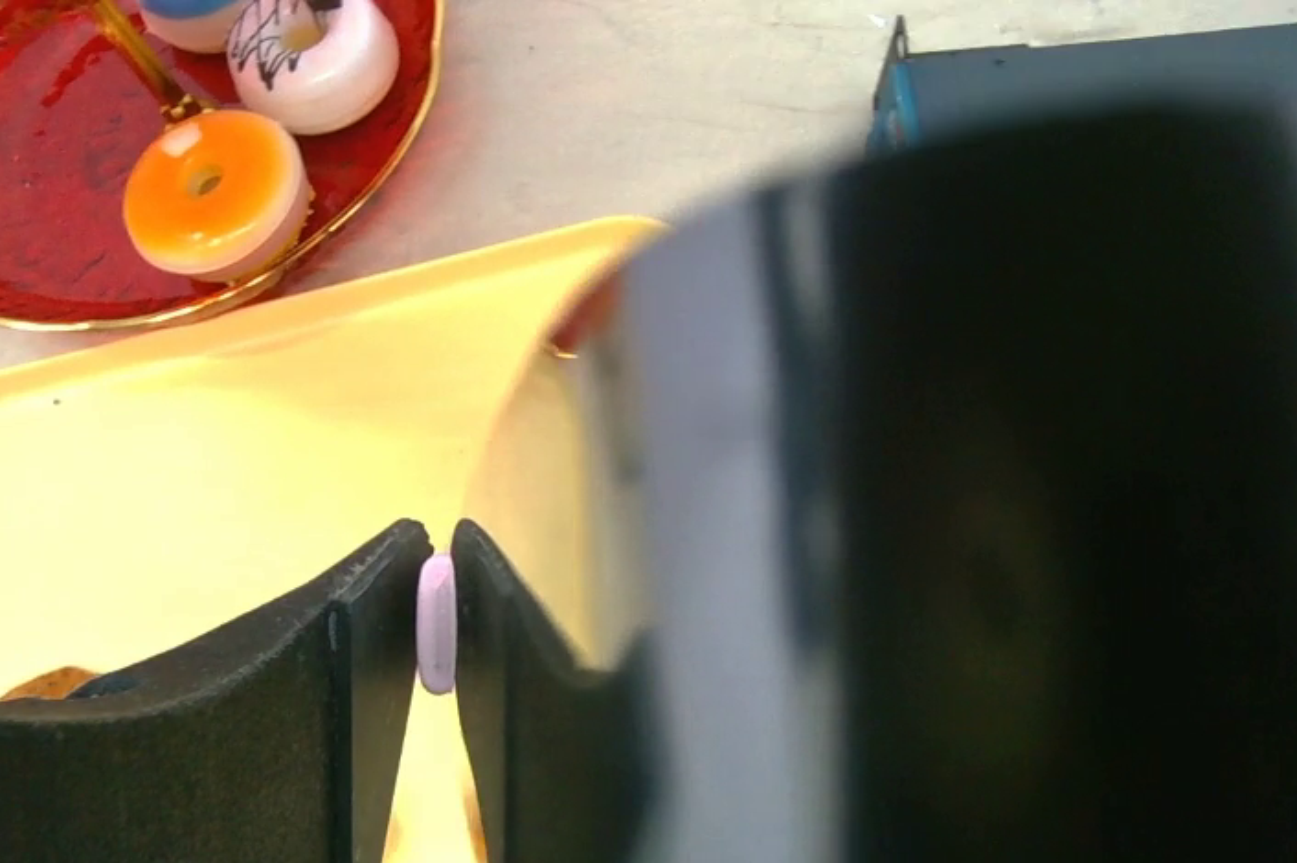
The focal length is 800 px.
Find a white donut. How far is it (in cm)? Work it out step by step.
Pixel: (315, 59)
Opposite edges: (230, 67), (397, 67)
Span in the image = 397 - 230 = 167 px
Actual span: about 6.4 cm
Distance from the camera = focal length * actual span / span in the image = 800 * 6.4 / 167 = 30.7 cm
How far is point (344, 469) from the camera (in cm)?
28.1
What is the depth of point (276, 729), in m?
0.080
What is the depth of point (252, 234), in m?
0.283
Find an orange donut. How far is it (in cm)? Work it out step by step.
Pixel: (217, 197)
Opposite edges: (125, 196), (309, 196)
Span in the image = 309 - 125 = 184 px
Actual span: about 6.6 cm
Distance from the camera = focal length * actual span / span in the image = 800 * 6.6 / 184 = 28.7 cm
